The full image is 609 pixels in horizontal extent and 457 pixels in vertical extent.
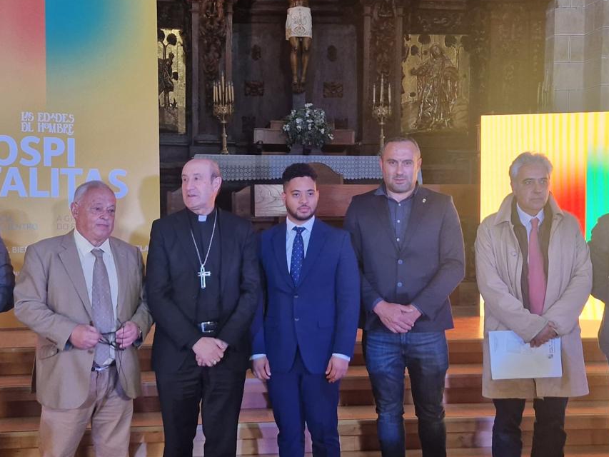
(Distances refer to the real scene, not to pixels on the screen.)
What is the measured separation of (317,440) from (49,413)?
109 centimetres

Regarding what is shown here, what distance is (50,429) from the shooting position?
2.89 m

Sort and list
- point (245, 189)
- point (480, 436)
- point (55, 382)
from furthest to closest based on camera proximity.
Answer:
point (245, 189)
point (480, 436)
point (55, 382)

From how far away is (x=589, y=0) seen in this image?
26.6 feet

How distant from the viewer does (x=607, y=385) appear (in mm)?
4132

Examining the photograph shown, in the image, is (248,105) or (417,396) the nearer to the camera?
(417,396)

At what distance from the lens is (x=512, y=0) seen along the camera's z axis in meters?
8.13

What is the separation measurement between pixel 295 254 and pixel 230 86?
5000 millimetres

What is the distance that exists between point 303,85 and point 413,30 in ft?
4.93

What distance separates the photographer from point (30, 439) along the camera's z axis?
3605 mm

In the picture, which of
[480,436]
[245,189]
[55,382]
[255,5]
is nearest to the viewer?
[55,382]

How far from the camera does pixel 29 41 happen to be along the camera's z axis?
406 cm

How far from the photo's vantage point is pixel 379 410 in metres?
3.22

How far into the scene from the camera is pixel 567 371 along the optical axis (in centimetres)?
307

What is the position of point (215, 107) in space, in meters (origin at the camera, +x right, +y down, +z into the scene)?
(-0.96, -1.30, 7.78)

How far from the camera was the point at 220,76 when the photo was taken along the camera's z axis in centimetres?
785

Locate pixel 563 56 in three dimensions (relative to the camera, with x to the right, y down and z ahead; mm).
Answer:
(2953, -1958, 8248)

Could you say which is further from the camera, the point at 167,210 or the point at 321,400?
the point at 167,210

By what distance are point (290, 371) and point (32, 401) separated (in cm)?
161

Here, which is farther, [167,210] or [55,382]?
[167,210]

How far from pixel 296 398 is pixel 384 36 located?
19.2 ft

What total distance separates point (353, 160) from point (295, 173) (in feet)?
12.5

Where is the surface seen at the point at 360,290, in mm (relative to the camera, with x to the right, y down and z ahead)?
(241, 266, 3158)
